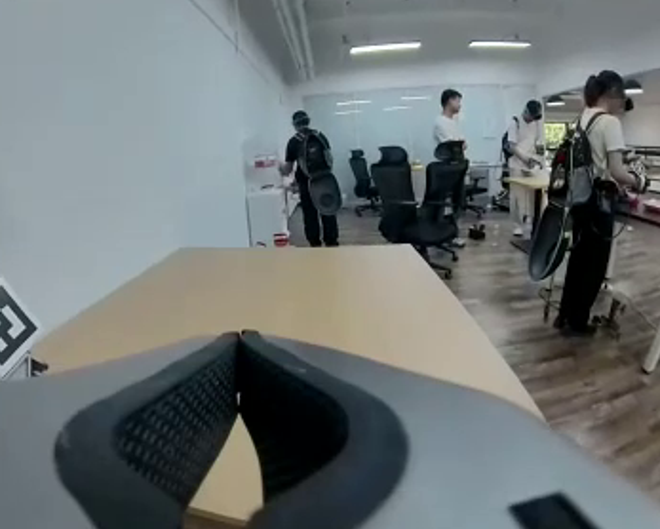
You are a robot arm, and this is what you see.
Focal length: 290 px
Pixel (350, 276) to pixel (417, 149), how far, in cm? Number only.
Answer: 446.2
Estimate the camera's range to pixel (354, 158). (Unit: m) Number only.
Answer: 4.502
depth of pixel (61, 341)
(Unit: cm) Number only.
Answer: 49.1
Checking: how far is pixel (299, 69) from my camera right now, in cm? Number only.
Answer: 375.6
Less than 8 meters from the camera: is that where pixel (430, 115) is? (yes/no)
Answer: yes
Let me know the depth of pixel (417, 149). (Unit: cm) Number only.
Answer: 468.4
